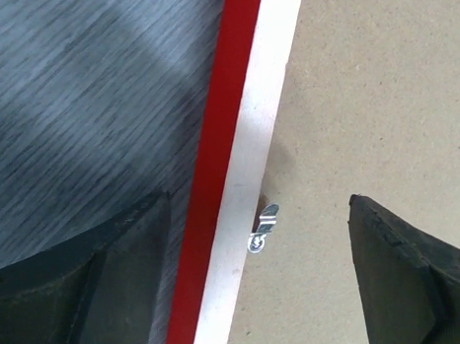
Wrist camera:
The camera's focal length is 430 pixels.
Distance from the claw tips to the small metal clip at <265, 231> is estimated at 2.3 centimetres.
